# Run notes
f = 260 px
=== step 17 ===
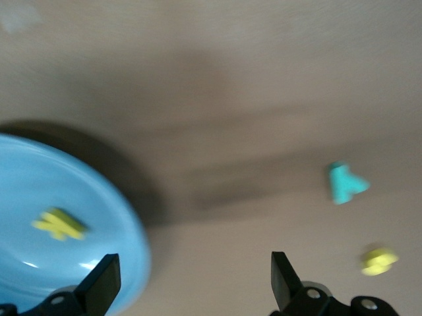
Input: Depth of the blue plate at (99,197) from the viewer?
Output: 200 millimetres
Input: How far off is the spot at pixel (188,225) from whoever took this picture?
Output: 223 millimetres
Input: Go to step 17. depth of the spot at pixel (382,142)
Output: 189 millimetres
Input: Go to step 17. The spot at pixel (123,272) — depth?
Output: 233 millimetres
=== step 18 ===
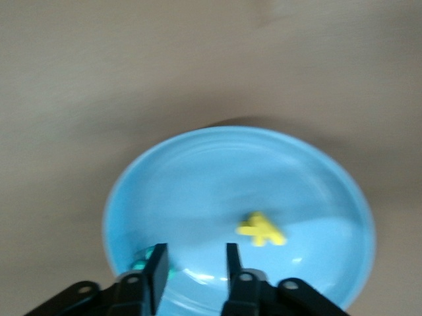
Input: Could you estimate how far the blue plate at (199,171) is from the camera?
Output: 189 millimetres
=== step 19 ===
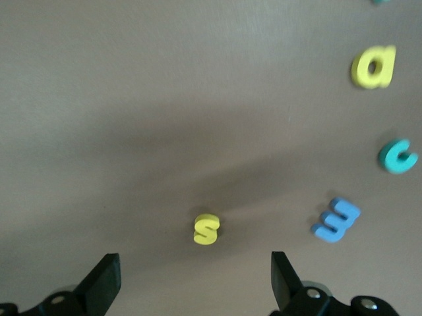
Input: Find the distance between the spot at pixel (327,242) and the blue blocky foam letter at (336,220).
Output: 28 millimetres
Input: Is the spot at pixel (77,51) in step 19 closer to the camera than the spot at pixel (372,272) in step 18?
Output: yes
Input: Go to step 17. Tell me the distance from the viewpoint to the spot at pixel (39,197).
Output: 203 millimetres
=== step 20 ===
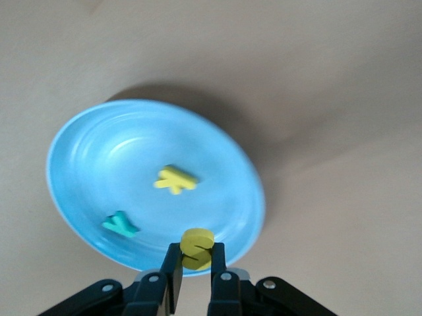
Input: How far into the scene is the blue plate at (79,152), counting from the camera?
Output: 230 millimetres
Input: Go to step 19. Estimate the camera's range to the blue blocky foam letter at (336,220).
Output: 209 millimetres
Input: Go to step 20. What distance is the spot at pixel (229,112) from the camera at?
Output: 204 millimetres
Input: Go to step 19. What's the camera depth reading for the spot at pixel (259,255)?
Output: 226 millimetres
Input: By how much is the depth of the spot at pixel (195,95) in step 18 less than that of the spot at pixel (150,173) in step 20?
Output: 61 millimetres
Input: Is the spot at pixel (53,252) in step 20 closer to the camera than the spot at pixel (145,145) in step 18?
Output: no
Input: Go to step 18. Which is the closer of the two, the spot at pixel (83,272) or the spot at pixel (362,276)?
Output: the spot at pixel (362,276)
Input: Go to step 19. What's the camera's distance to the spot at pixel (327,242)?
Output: 224 millimetres
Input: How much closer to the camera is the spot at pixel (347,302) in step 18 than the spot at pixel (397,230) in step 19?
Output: 29 millimetres
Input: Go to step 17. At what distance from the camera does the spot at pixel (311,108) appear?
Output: 178 millimetres
